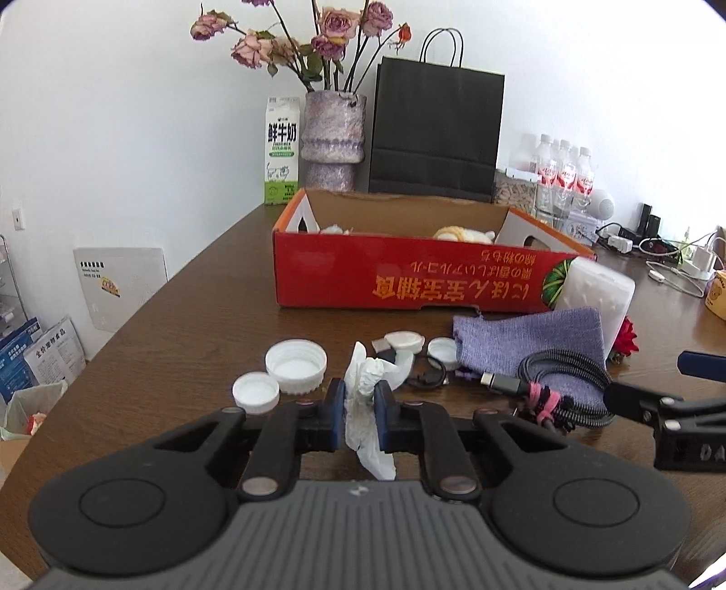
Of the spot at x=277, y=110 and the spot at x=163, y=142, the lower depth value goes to the spot at x=277, y=110.
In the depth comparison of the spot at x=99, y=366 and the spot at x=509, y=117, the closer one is the spot at x=99, y=366.
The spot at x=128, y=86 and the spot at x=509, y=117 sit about 100.6 cm from each other.
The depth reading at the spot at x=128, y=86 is 62.3 cm.
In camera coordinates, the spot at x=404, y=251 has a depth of 28.2 cm.
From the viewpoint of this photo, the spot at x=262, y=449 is 7.2 cm away.
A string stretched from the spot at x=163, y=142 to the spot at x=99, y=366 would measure 75.6 cm.
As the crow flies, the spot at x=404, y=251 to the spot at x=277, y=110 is 52.1 cm.
